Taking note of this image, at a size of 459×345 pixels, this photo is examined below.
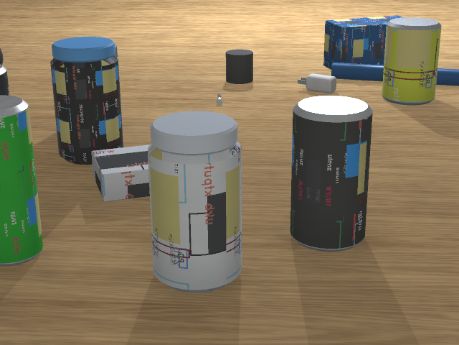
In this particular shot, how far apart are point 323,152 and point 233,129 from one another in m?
0.10

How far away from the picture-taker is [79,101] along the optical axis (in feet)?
2.73

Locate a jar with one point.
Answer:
(196, 200)

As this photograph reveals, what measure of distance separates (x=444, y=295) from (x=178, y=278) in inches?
8.02

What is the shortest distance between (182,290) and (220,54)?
84.0 centimetres

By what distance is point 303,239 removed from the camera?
664 mm

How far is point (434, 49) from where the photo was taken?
105.1 centimetres

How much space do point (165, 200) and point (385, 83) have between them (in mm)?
599

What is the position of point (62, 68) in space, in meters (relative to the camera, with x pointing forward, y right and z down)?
(0.823, -0.178, -0.110)

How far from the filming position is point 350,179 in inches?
25.04

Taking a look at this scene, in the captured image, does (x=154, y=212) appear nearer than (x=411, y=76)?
Yes

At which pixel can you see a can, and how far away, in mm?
[330, 172], 631 mm

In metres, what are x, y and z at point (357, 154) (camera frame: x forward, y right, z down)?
(0.631, 0.105, -0.015)

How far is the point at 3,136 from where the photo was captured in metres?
0.60

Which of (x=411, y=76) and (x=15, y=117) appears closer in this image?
(x=15, y=117)

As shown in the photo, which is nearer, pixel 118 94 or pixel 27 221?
pixel 27 221

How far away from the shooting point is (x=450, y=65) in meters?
1.29

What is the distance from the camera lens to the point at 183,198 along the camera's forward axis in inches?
22.22

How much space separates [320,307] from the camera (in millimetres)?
577
